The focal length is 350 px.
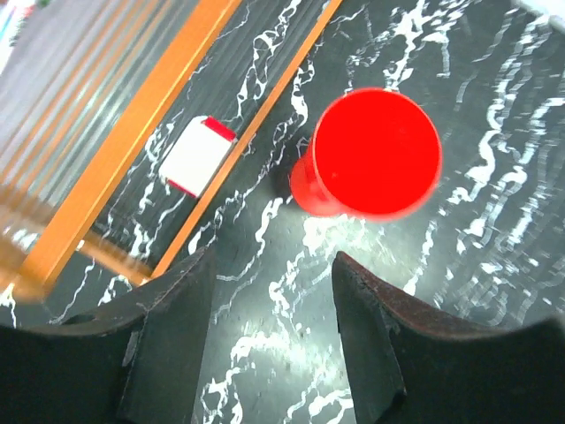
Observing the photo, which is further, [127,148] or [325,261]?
[325,261]

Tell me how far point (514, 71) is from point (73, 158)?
459 millimetres

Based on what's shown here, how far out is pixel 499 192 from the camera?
0.398 m

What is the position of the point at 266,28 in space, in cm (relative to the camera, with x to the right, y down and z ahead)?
(-1.7, -19.9, 37.4)

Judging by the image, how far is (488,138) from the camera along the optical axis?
39.7cm

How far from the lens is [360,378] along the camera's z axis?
0.322ft

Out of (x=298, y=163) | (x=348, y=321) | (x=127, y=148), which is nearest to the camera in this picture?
(x=348, y=321)

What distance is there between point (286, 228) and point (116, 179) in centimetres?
19.7

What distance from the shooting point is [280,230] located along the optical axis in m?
0.378

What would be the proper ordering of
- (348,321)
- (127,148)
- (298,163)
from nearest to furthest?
1. (348,321)
2. (127,148)
3. (298,163)

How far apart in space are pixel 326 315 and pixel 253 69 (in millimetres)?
281

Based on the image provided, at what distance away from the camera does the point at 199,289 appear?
0.121m

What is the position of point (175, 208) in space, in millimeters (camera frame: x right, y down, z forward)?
(-114, -4, 369)

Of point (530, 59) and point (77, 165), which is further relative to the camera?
point (530, 59)

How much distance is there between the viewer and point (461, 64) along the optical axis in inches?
15.55

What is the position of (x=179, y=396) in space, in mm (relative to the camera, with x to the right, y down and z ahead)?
(-29, 53, 98)

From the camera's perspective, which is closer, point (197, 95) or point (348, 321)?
point (348, 321)

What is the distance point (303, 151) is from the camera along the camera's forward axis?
0.380 m

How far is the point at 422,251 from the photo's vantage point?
1.282 feet

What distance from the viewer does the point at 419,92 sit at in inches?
15.39

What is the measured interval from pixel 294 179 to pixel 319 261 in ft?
0.305

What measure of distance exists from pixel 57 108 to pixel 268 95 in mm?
189

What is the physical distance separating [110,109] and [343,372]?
1.130ft
